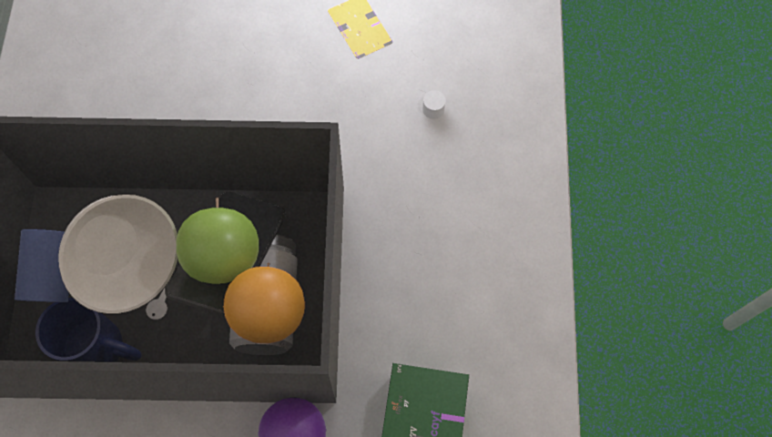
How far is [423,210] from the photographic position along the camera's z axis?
102.4 centimetres

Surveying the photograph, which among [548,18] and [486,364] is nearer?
[486,364]

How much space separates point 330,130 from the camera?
2.860 ft

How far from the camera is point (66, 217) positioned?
1013mm

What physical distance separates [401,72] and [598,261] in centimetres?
97.1

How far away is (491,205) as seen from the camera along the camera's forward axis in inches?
40.46

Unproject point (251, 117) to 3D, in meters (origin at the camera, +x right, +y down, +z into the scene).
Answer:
(-0.169, -0.126, 1.067)

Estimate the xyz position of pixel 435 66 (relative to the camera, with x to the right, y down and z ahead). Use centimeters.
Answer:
(6.4, -19.7, 109.7)

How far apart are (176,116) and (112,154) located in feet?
0.48

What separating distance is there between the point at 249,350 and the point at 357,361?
12.1 cm

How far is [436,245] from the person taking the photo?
1.01m

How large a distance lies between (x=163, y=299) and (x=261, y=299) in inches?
8.94

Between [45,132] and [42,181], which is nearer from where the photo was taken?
[45,132]

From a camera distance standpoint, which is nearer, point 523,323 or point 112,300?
point 112,300

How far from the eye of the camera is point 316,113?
1070mm

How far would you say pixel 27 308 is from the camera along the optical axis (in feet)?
3.19

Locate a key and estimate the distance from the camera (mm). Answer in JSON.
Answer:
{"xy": [157, 308], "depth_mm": 970}

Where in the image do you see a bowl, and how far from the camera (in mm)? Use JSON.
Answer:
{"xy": [118, 253], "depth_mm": 870}

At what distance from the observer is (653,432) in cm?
176.8
